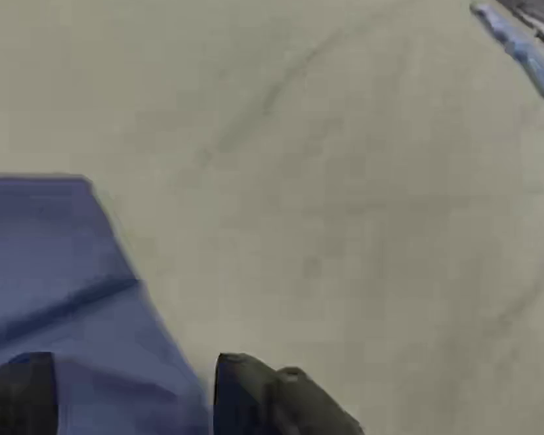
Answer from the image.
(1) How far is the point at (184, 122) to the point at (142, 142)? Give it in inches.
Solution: About 1.2 inches.
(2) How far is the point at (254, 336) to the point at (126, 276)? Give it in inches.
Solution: About 2.5 inches.
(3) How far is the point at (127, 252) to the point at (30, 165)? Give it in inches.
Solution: About 3.5 inches.
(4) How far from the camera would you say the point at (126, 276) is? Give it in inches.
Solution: The camera is 6.0 inches from the point at (126, 276).
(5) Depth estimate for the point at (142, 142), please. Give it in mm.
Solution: Roughly 211 millimetres.
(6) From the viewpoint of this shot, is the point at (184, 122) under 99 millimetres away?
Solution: No
